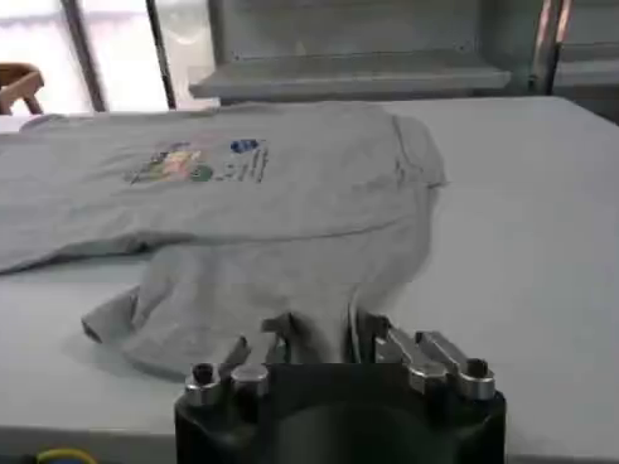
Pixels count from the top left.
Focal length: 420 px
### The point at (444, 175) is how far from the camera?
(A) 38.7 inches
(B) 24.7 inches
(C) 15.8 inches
C

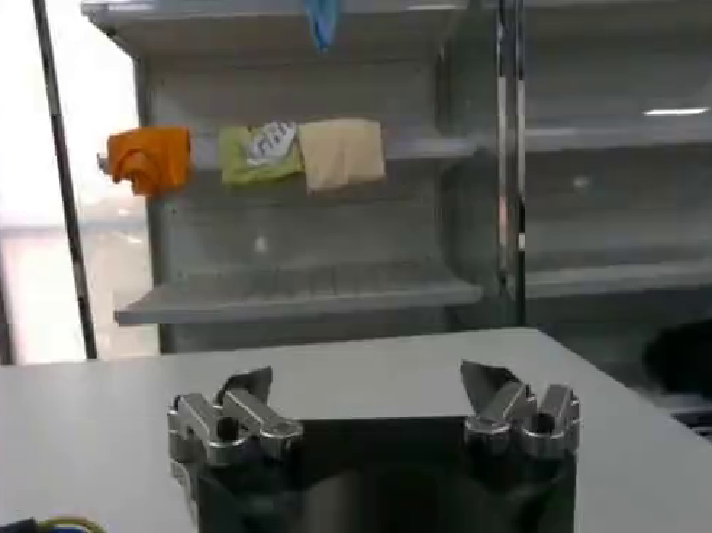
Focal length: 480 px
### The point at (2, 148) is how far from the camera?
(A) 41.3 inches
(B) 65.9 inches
B

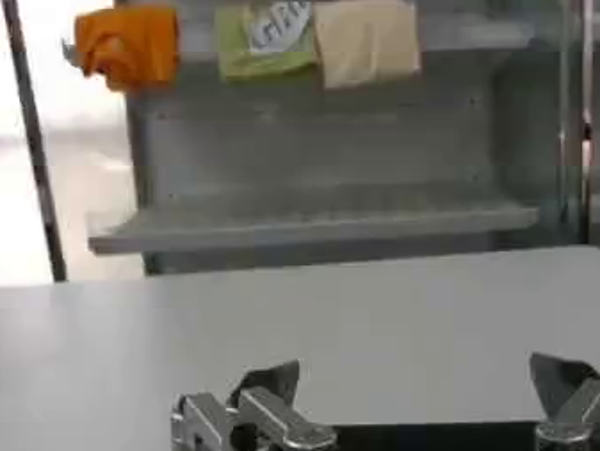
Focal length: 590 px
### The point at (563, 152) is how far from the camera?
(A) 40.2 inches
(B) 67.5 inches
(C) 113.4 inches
A

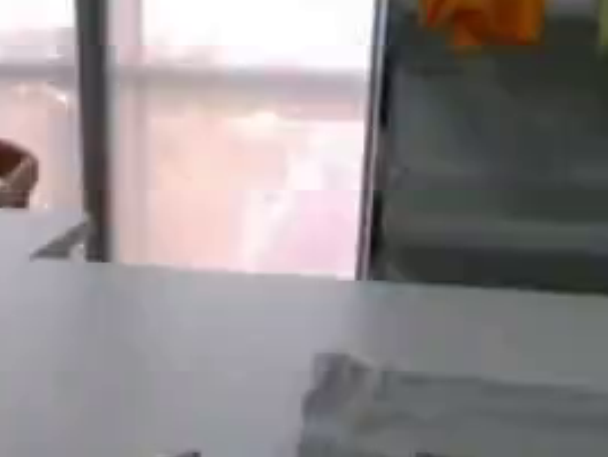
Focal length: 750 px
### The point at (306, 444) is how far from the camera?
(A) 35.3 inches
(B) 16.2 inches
B

